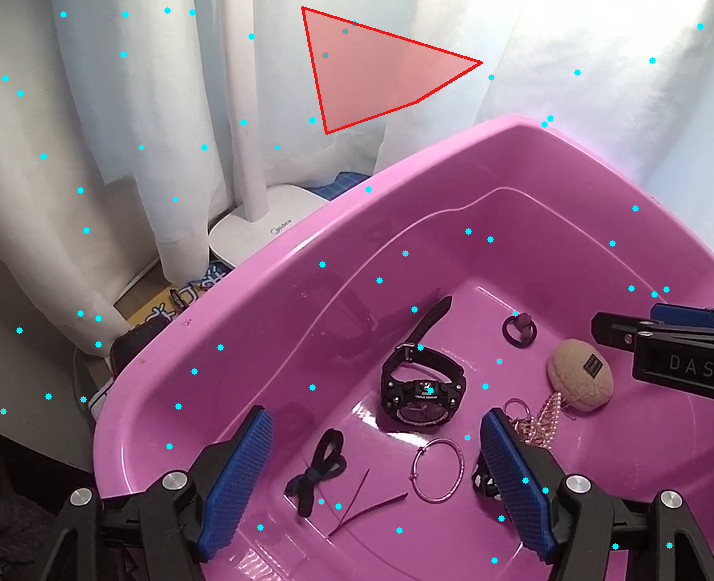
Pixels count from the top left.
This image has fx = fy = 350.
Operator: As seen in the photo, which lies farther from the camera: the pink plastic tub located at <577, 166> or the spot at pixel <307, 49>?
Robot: the spot at pixel <307, 49>
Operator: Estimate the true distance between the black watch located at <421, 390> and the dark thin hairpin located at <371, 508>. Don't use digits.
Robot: ten centimetres
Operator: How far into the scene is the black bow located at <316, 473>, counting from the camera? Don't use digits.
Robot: twenty-four centimetres
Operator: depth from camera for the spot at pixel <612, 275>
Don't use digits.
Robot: twenty-five centimetres
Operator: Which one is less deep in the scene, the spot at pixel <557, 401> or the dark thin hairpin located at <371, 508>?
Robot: the dark thin hairpin located at <371, 508>
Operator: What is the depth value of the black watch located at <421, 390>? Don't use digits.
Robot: twenty-four centimetres
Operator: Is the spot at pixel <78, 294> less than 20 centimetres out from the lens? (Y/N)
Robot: N
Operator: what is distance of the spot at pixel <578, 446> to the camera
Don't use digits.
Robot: twenty-six centimetres
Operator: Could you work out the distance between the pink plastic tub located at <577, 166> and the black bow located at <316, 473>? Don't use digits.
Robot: thirty-two centimetres
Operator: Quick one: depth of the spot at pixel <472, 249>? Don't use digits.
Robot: thirty-two centimetres
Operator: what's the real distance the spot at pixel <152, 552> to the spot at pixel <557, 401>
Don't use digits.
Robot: thirty-two centimetres
